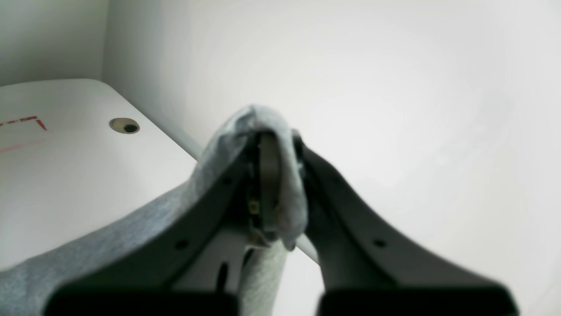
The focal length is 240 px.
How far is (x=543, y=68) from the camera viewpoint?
1.278 feet

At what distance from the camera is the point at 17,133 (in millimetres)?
469

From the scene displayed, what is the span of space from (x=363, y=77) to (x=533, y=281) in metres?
0.542

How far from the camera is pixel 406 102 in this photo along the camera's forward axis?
487 millimetres

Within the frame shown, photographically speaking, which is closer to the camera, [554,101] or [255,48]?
[554,101]

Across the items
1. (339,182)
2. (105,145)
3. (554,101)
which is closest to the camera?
(339,182)

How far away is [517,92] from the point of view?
412mm

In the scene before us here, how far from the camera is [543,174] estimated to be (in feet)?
1.393

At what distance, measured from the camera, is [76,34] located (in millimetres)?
682

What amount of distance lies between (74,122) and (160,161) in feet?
0.691

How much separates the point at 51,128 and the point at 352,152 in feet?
2.197

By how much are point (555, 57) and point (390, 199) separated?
368 mm

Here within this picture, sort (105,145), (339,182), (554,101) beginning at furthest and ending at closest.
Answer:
(105,145) > (554,101) > (339,182)

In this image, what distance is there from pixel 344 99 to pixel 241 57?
28.7cm

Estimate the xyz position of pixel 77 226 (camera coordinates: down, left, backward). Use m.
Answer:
(0.114, 0.341, -0.398)

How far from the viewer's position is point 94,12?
691 millimetres

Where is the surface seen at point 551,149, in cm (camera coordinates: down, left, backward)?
(-1.6, -47.2, -41.1)

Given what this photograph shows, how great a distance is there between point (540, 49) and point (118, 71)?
1.079 metres

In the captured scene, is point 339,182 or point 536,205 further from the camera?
point 536,205

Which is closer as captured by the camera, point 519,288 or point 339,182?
point 339,182

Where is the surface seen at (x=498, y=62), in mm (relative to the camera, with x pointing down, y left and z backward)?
(-167, -379, -413)

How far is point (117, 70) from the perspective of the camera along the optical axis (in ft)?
2.679

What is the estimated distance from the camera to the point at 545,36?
1.246 ft
